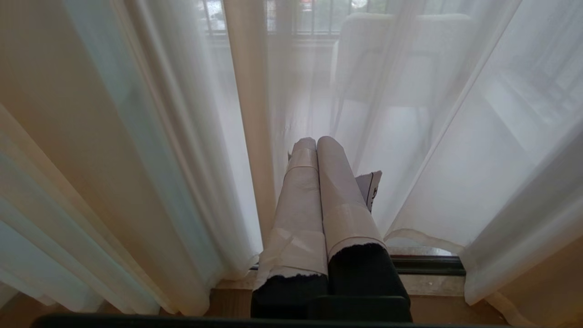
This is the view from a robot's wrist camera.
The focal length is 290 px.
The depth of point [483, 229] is 866 millimetres.
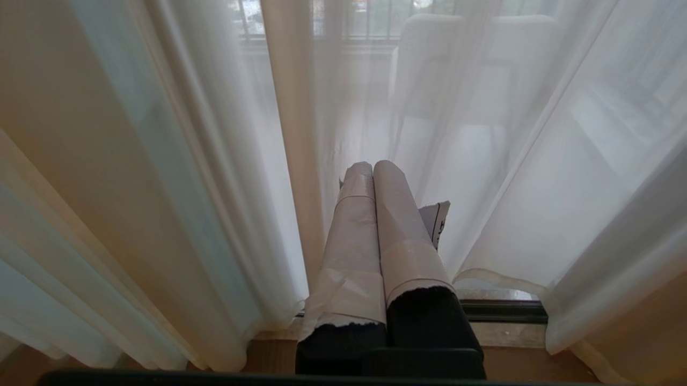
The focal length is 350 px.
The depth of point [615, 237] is 733 millimetres.
